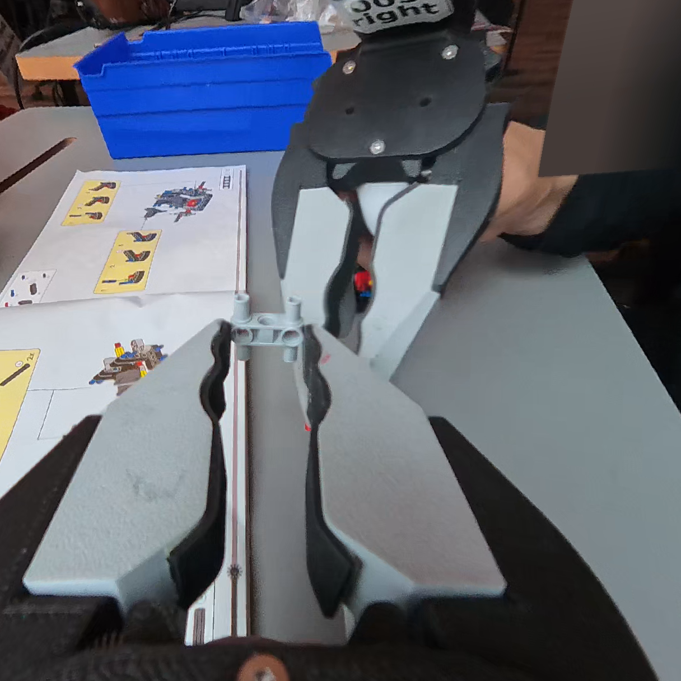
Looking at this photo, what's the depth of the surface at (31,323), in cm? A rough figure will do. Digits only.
28

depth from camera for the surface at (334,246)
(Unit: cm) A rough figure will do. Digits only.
19

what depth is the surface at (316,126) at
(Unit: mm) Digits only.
201

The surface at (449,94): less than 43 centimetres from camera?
yes

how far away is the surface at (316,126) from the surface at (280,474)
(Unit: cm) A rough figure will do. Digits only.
16

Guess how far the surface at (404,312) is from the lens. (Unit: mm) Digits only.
177

